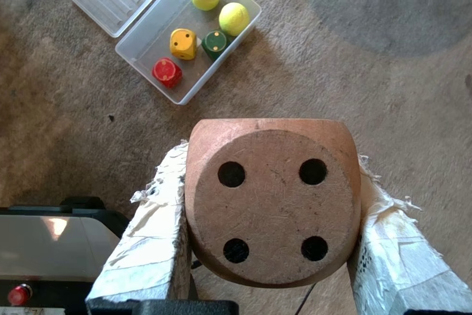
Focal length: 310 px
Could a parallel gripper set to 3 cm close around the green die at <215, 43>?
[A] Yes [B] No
[B]
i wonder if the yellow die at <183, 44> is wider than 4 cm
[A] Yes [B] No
[A]
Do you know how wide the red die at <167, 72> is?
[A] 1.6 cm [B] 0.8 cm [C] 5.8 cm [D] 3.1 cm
[C]
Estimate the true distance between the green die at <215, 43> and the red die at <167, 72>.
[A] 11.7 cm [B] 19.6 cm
[A]
